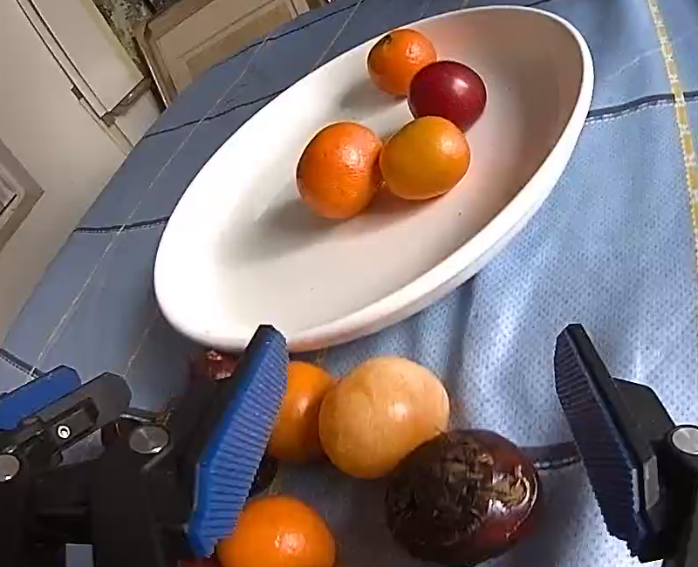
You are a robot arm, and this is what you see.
distant one of the spot at (x=147, y=161), the spot at (x=667, y=207) = The spot at (x=147, y=161)
the spot at (x=184, y=8)-the spot at (x=441, y=25) closer to camera = The spot at (x=441, y=25)
depth diff the spot at (x=199, y=19) - the spot at (x=407, y=75) = 98.1 cm
the spot at (x=512, y=160) depth estimate = 23.4 cm
real distance the spot at (x=147, y=161) to the spot at (x=441, y=25) = 39.9 cm
the spot at (x=407, y=75)–the spot at (x=184, y=8) distance = 127.4 cm
